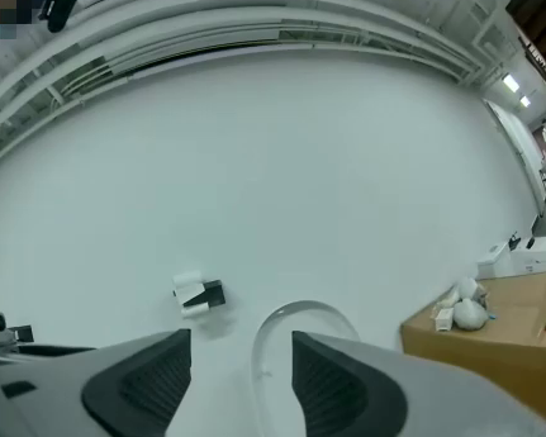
1. Distance, the raised seat at pixel (278, 383) to the spot at pixel (142, 257)?
[A] 19.0 inches
[B] 27.6 inches
[B] 27.6 inches
2. What depth would a depth sensor at the camera report for the raised seat at pixel (278, 383)?
[A] 32.3 inches
[B] 9.4 inches
[C] 17.4 inches
[C] 17.4 inches
3. Estimate the camera's range to the spot at pixel (138, 312).
[A] 66.6 inches
[B] 23.8 inches
[C] 39.8 inches
[B] 23.8 inches
4. Depth of the spot at pixel (378, 107) from the viewer?
[A] 97.2 inches
[B] 49.7 inches
[B] 49.7 inches
5. Tell me how far it is between the spot at pixel (321, 151) and the spot at pixel (139, 191).
[A] 36.9 inches
[B] 73.4 inches
[C] 291.4 inches
[D] 146.3 inches
[A] 36.9 inches
6. What's the depth to the spot at pixel (139, 191)?
[A] 56.6 inches
[B] 30.3 inches
[B] 30.3 inches
7. In this photo, does the spot at pixel (133, 256) lie less than 13 inches from the point the shot was taken from?
[A] Yes
[B] No
[B] No
8. How far back from the lens is the spot at pixel (142, 257)?
[A] 26.8 inches
[B] 52.8 inches
[A] 26.8 inches
